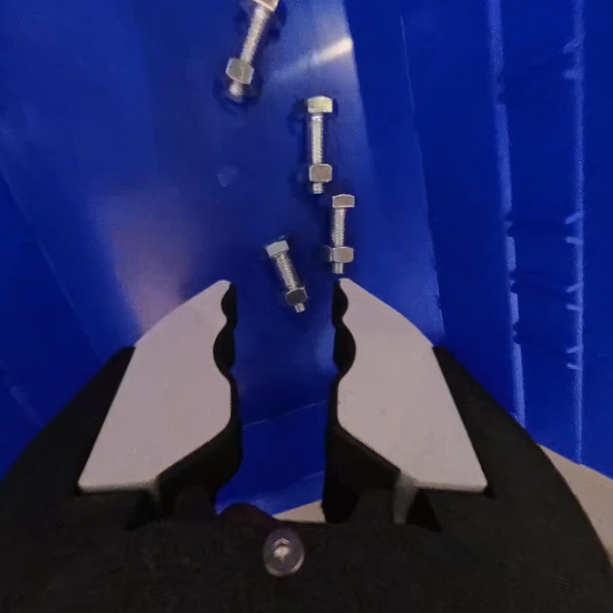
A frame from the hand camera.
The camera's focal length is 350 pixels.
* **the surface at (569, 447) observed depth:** 0.15m
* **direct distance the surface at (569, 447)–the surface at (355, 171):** 0.15m
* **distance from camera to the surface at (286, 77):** 0.15m
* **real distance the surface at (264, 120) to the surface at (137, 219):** 0.07m
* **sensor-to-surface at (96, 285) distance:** 0.16m
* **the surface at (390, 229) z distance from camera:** 0.18m
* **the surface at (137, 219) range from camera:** 0.16m
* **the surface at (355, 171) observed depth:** 0.17m
